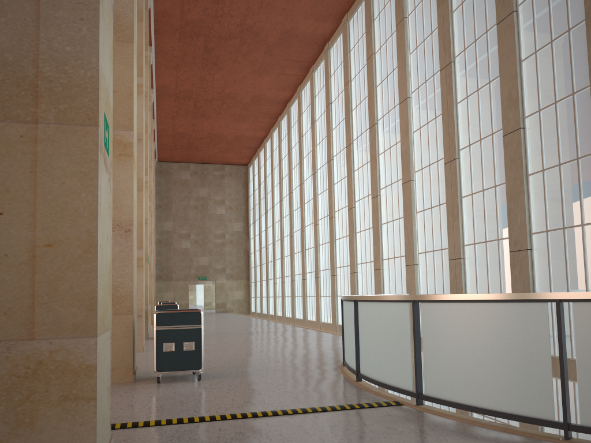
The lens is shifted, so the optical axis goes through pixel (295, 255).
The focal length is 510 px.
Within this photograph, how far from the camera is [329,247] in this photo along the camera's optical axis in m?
31.8

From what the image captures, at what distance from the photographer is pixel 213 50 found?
3222 centimetres

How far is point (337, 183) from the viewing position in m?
30.2

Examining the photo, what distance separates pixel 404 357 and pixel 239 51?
1127 inches

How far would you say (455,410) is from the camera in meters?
18.2

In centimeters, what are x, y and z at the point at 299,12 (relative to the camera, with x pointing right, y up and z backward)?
(24, 1336, -2811)

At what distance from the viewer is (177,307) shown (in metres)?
23.1

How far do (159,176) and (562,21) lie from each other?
50.2 m

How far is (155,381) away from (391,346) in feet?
17.7

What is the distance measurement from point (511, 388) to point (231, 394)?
500cm

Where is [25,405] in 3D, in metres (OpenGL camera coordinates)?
(-2.48, -1.38, -4.68)

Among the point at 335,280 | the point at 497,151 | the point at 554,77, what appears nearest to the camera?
the point at 554,77

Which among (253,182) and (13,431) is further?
(253,182)

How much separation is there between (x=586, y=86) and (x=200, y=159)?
161 ft

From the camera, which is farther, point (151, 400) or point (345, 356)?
point (345, 356)

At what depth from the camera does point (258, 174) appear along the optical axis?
53.8 metres

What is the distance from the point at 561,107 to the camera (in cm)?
1336

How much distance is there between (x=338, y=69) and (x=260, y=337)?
16984 millimetres

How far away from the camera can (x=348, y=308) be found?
37.0ft

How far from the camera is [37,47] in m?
5.00

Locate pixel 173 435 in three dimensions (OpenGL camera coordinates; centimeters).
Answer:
(-162, -239, -676)

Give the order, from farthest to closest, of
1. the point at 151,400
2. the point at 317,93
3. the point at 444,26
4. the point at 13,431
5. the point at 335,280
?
the point at 317,93
the point at 335,280
the point at 444,26
the point at 151,400
the point at 13,431
